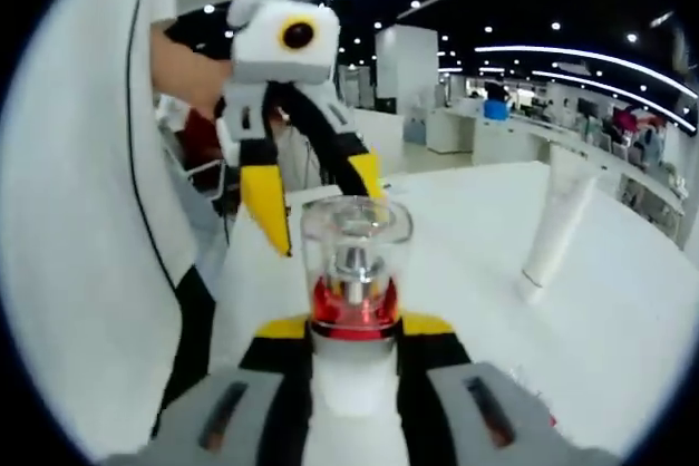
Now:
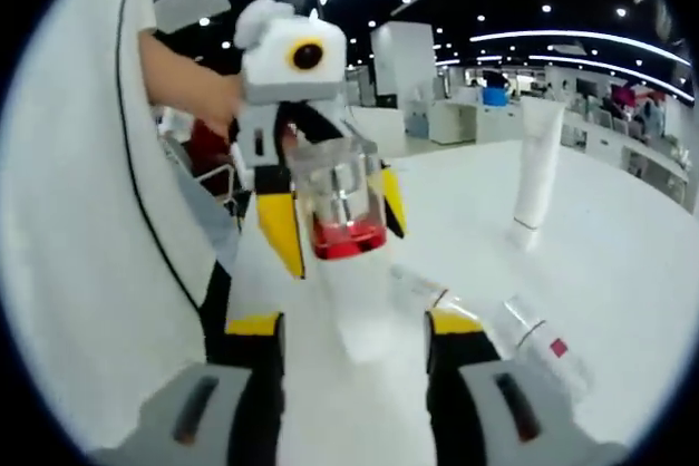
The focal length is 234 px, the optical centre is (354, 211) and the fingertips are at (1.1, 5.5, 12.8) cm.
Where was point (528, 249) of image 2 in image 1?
[532, 303]
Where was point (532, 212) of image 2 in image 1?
[542, 268]
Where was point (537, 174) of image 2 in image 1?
[557, 230]
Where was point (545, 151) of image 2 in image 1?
[570, 207]
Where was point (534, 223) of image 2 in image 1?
[542, 280]
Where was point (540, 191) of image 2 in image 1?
[556, 247]
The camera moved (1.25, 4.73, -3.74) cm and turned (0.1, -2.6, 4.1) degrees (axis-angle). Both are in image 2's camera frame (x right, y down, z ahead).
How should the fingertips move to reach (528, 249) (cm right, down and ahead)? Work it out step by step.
Match in image 1: (532, 303)
Lens distortion: too large to triangulate
Depth: about 24.2 cm
Right of the camera: about 22.8 cm
Down from the camera: about 5.0 cm
From the fingertips = (right, down, depth) - fingertips = (22.8, 5.0, 24.2) - (1.1, 5.5, 12.8) = (21.7, -0.5, 11.4) cm
Would the fingertips close on that exact spot? no
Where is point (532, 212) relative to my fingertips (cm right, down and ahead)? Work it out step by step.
Match in image 1: (542, 268)
Lens distortion: too large to triangulate
Depth: about 22.1 cm
Right of the camera: about 21.2 cm
Down from the camera: about 0.2 cm
From the fingertips = (right, down, depth) - fingertips = (21.2, 0.2, 22.1) - (1.1, 5.5, 12.8) = (20.1, -5.3, 9.3) cm
Would the fingertips close on that exact spot? no
